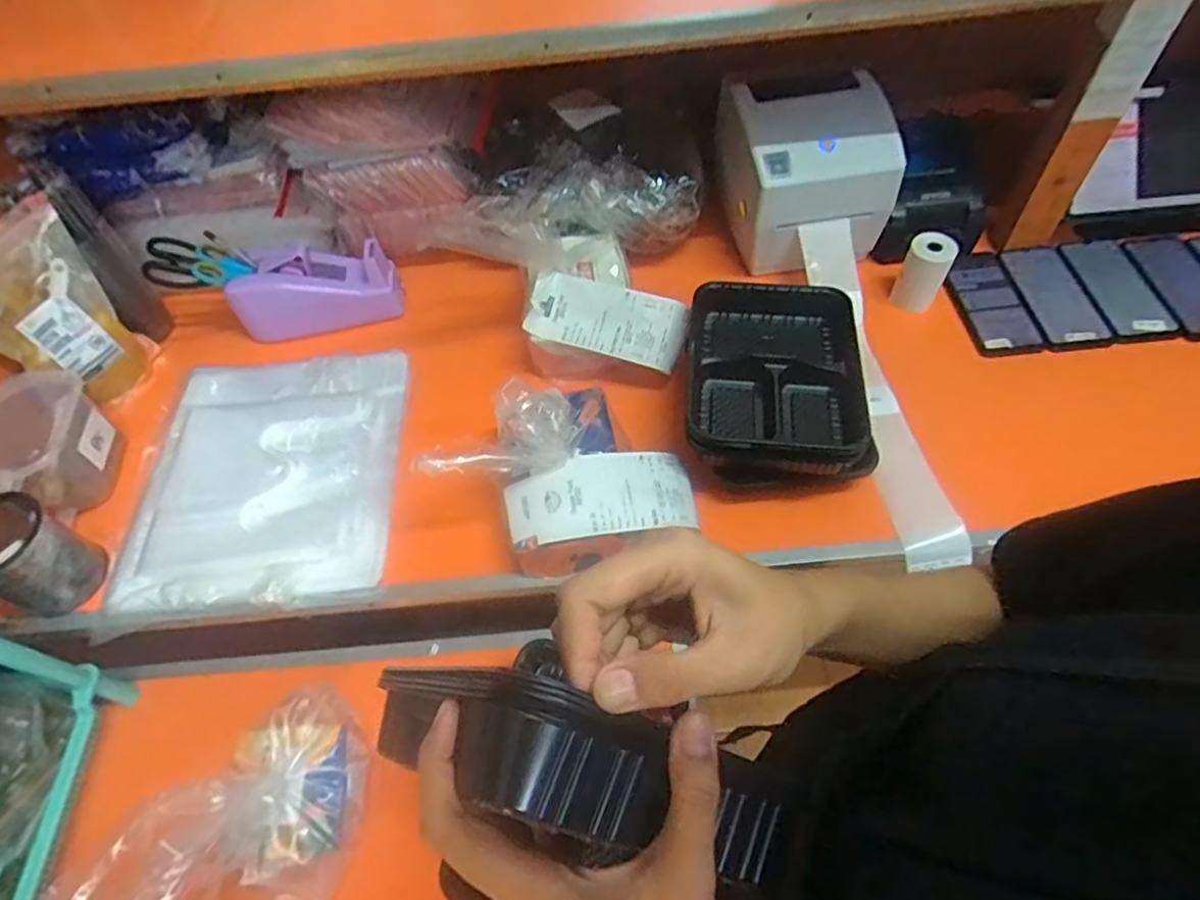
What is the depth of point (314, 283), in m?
0.77
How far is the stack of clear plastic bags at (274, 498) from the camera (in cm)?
70.0
